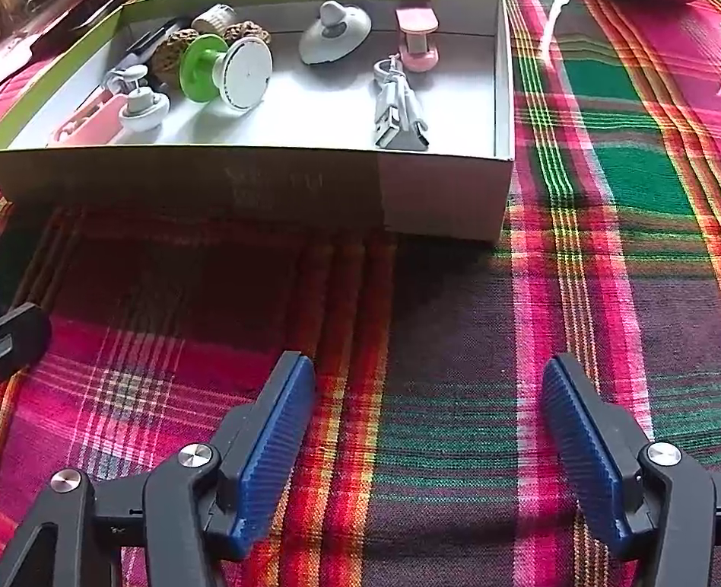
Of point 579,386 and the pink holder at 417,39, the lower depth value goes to point 579,386.
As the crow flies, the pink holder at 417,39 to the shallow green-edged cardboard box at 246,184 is 11.1 cm.
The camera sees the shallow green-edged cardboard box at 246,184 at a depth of 14.6 cm.
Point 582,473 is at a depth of 8.2 cm.
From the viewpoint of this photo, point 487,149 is 16.9 cm away.
